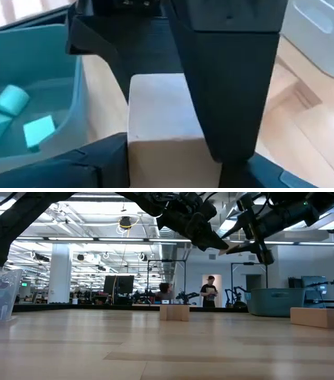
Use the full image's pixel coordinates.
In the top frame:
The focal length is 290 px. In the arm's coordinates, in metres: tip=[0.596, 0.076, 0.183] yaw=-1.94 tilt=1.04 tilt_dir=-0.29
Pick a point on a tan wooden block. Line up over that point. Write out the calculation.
Tan wooden block: pixel (167, 149)
Where the gripper would land: (169, 149)
Gap right in the image ~ 0.000 m
Gap up in the image ~ -0.010 m
Image right, in the arm's axes = (cos(yaw), sin(yaw)) = (cos(-1.94), sin(-1.94)) = (-0.361, -0.933)
Image up, in the arm's axes = (-sin(yaw), cos(yaw)) = (0.933, -0.361)
Move = gap right * image right + gap up * image up = 0.000 * (-0.361, -0.933) + (-0.010) * (0.933, -0.361) = (-0.009, 0.004) m
Goal = tip + move = (0.596, 0.076) + (-0.009, 0.004) = (0.587, 0.080) m
Distance to move = sqrt((-0.009)**2 + 0.004**2) = 0.010 m
Lined up before the move (within 0.02 m)? 0.010 < 0.02, so yes
